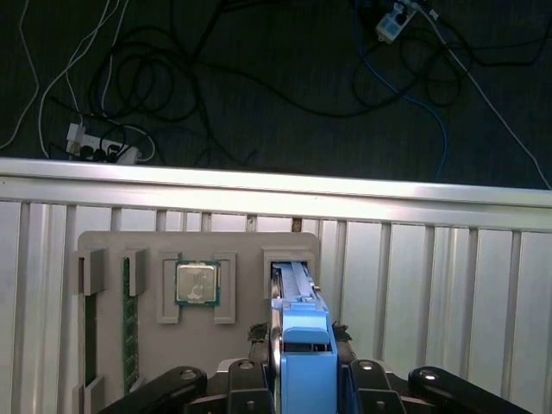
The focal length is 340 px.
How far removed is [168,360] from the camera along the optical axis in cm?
29.2

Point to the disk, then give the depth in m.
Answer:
(292, 279), 0.200 m

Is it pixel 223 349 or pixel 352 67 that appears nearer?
pixel 223 349

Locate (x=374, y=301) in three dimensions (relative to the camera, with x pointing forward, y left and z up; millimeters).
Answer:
(302, -88, -80)

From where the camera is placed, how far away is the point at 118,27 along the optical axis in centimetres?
109.7

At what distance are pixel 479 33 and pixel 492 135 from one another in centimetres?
33.9

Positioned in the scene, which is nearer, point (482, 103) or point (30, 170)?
point (30, 170)

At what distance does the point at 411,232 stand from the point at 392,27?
1024mm

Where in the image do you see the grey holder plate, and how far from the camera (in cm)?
[113,246], 28.8 cm

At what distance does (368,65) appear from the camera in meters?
1.10

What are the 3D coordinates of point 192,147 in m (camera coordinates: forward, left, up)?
(1.100, 0.268, 0.204)

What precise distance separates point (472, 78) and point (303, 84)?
21.98 inches

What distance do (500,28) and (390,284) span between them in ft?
4.02

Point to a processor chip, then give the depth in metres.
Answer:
[197, 283], 0.279 metres

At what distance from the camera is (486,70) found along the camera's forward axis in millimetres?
1111

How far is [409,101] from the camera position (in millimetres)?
1108

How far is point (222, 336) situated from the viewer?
0.29 metres

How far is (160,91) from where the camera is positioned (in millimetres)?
1099

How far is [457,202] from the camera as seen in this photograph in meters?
0.30

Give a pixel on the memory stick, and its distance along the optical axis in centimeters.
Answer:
(128,320), 27.0 centimeters

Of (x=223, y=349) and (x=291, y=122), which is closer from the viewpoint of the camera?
(x=223, y=349)

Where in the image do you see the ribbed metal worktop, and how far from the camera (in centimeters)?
[431, 285], 30.2 centimeters
